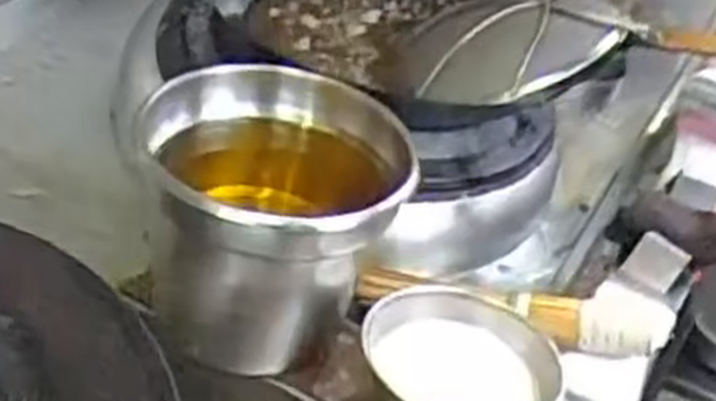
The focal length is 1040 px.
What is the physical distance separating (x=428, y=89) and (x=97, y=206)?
36.9cm

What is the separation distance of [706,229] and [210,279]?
0.54 m

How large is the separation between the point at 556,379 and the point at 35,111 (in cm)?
75.0

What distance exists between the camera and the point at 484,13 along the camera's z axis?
1150 mm

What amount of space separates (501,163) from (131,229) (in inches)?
16.73

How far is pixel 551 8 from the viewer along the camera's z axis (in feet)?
3.70

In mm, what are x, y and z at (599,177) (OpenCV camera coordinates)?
(353, -34, 1567)

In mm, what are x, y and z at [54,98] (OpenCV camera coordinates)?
(-396, -134, 1329)

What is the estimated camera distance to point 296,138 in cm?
100.8

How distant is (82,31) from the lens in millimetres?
1454

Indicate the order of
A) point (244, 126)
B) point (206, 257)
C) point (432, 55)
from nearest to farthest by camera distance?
1. point (206, 257)
2. point (244, 126)
3. point (432, 55)

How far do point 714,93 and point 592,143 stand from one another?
0.646 ft

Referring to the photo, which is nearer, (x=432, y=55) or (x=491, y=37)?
(x=491, y=37)

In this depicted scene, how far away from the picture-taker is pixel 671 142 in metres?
1.43

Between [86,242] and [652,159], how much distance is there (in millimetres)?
774

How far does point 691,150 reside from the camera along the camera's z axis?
1.39 m

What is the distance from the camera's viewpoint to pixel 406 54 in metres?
1.21

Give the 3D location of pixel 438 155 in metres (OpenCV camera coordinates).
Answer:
(0.087, -0.049, 1.142)

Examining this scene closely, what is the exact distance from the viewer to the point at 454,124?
1124 millimetres

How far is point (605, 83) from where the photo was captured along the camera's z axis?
4.754 feet

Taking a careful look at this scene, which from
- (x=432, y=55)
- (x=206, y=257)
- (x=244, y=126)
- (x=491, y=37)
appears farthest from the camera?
(x=432, y=55)

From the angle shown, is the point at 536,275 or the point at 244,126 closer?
the point at 244,126

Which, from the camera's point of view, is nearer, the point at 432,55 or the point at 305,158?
the point at 305,158
